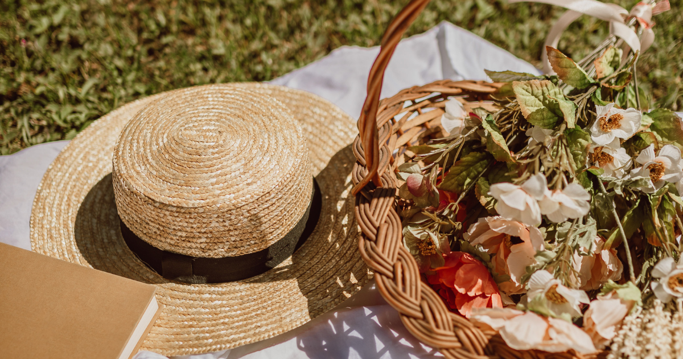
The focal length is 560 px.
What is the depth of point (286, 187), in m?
0.533
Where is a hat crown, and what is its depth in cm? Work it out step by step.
Location: (212, 172)
Edges: (114, 178), (309, 165)
Size in pixels = sqrt((309 - 114)^2 + (178 - 165)^2) = 195 px
Physical size ≈ 18.6 cm
Depth = focal length * physical size / size in pixels = 560 * 18.6 / 195 = 53.4 cm
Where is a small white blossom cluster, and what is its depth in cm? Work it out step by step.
Location: (540, 201)
Edges: (489, 194), (589, 203)
Size in pixels = sqrt((589 - 489)^2 + (203 - 194)^2) = 100 px
Physical size ≈ 7.5 cm
Depth = focal length * physical size / size in pixels = 560 * 7.5 / 100 = 42.0 cm
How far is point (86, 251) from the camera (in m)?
0.605
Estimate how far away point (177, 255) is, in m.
0.548
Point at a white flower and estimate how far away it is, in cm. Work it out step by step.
Location: (533, 331)
Edges: (471, 315), (594, 346)
Size in pixels = sqrt((594 - 471)^2 + (346 - 315)^2) = 127 px
Physical size ≈ 9.4 cm
Depth = focal length * physical size / size in pixels = 560 * 9.4 / 127 = 41.4 cm
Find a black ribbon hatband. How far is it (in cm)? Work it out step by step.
Location: (225, 264)
Edges: (150, 267), (310, 235)
Size in pixels = sqrt((310 - 150)^2 + (267 - 235)^2) = 163 px
Physical size ≈ 16.5 cm
Depth = focal length * physical size / size in pixels = 560 * 16.5 / 163 = 56.7 cm
